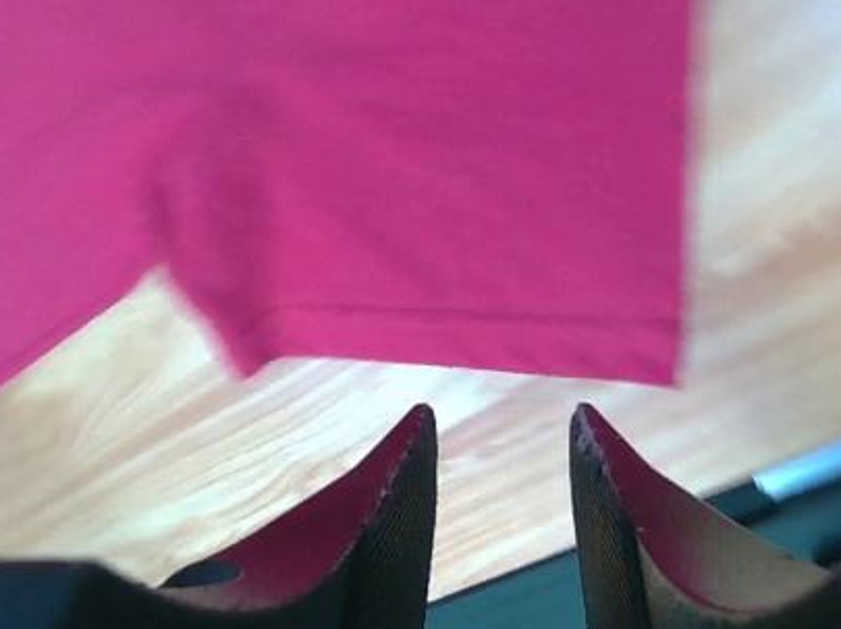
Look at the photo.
Q1. Quick one: fingertip distance to the red cloth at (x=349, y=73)? In m, please. Tell me briefly.
A1. The fingertips are 0.138m from the red cloth.

